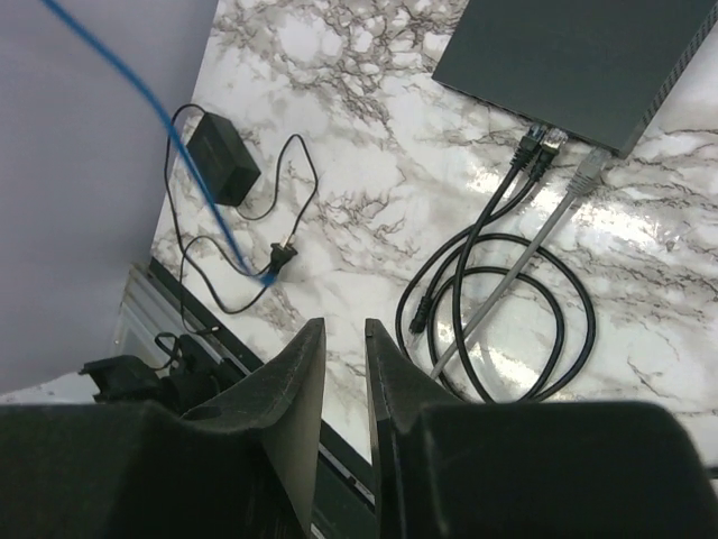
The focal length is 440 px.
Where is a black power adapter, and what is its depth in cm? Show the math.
Position in the image: (228, 168)
Edge pixels: (199, 172), (244, 146)
Span in pixels = sqrt((244 - 199)^2 + (172 - 146)^2) = 52 px
Physical span ≈ 6.4 cm
Distance from the camera = focal length * physical span / span in pixels = 440 * 6.4 / 52 = 54.2 cm
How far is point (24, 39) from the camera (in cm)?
49.9
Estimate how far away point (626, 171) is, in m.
0.29
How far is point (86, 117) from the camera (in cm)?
57.3
